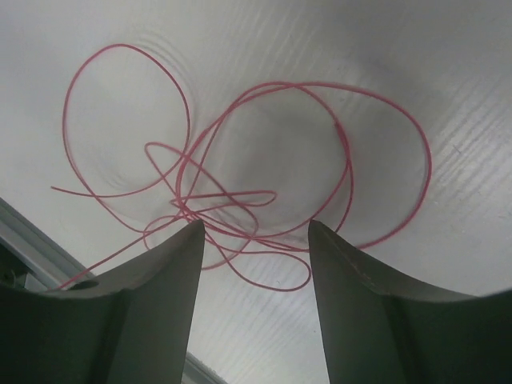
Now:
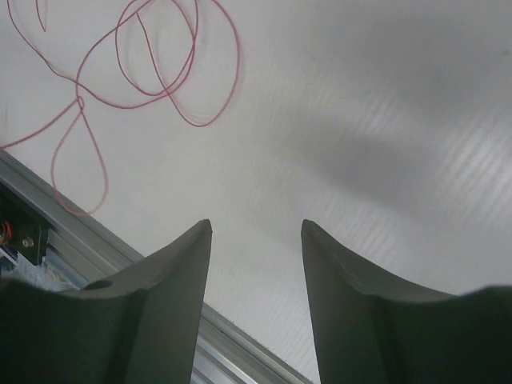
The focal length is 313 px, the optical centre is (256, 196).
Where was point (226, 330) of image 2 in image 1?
out of view
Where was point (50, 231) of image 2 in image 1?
[28, 276]
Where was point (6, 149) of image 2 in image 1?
out of view
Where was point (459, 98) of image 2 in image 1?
out of view
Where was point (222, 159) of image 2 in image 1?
hidden
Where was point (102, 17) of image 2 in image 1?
out of view
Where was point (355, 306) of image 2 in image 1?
on the gripper
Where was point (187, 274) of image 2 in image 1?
on the gripper
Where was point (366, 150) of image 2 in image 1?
out of view
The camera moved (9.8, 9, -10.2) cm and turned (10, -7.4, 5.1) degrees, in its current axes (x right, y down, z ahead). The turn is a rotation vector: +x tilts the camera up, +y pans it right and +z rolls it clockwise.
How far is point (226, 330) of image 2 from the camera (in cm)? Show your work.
Match in image 1: out of view, so can't triangulate
Depth ~ 28.2 cm
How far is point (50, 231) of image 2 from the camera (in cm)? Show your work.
Match in image 1: (28, 276)
Lens distortion: small
Without the rotation = (28, 276) rotated by (-10, 7.4, -5.1) degrees = (83, 347)
Disparity in y = 347 - 231 = 116 px
Pixels from centre = 347 - 196 = 151 px
Depth = (focal length * move down - pixels from centre * move ahead) / disparity = (313 * 9 - 151 * (-10.2)) / 116 = (2817 - (-1540.2)) / 116 = 4357.2 / 116 = 37.6 cm
